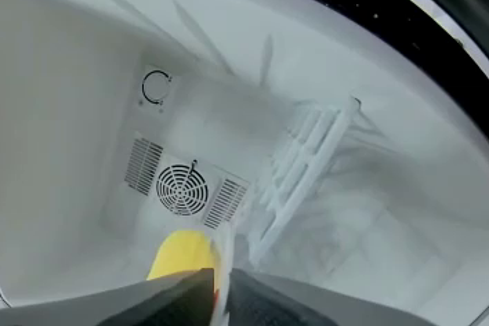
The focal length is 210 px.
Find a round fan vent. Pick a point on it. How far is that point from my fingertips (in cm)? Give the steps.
Where the fingertips would meet: at (209, 264), depth ≈ 10.7 cm
Round fan vent: at (181, 189), depth ≈ 30.0 cm
Forward = object depth − fingertip depth = 30.0 − 10.7 = 19.3 cm
Right of the fingertips ≈ -5.2 cm
Down from the fingertips ≈ -1.8 cm
Total distance = √(forward² + right² + down²) = √(19.3² + (-5.2)² + (-1.8)²) = 20.1 cm
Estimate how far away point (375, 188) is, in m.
0.25
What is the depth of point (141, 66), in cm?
26.4
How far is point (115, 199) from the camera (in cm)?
33.8
